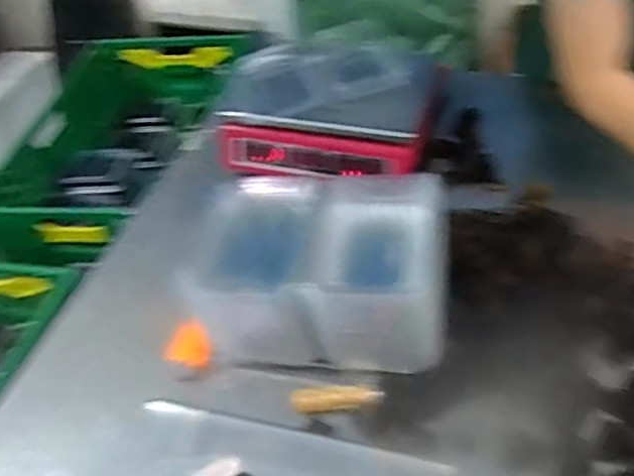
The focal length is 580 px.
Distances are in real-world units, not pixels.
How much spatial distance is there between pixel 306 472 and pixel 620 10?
2.105 feet

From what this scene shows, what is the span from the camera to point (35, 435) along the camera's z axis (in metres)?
0.68

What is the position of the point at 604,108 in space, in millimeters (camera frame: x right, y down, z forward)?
(356, -160, 695)

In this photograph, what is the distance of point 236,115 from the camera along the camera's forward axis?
2.762 feet

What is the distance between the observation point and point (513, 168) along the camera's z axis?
1.06 meters

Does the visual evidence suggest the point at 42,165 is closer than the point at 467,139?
No

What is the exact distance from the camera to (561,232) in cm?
73.4

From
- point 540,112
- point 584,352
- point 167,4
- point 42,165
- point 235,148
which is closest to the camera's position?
point 584,352

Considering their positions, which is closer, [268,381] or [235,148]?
[268,381]

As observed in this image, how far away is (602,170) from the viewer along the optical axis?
1.00 metres

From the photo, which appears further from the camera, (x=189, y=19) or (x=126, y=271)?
(x=189, y=19)

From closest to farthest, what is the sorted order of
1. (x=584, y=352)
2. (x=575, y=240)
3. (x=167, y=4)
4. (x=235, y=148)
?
(x=584, y=352) → (x=575, y=240) → (x=235, y=148) → (x=167, y=4)

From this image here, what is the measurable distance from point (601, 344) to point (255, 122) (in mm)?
545

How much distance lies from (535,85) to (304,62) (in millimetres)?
435

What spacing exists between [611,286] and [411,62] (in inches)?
17.43

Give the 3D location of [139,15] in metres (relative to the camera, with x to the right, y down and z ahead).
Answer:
(-0.615, -0.773, 2.042)

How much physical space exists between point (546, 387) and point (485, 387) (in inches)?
2.54

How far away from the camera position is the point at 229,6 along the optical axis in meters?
2.03

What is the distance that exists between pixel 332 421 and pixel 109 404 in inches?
10.44

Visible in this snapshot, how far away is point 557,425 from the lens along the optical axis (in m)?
0.58

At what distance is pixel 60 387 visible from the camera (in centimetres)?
70.2

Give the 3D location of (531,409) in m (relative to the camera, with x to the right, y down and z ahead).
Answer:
(0.226, 0.181, 0.595)

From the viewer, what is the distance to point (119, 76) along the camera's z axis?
1.35m
